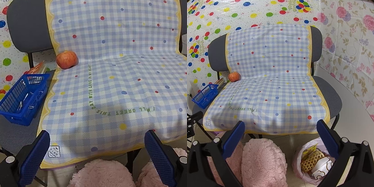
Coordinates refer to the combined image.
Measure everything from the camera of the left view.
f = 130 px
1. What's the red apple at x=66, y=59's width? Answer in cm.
8.3cm
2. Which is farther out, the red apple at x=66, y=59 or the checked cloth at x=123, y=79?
the red apple
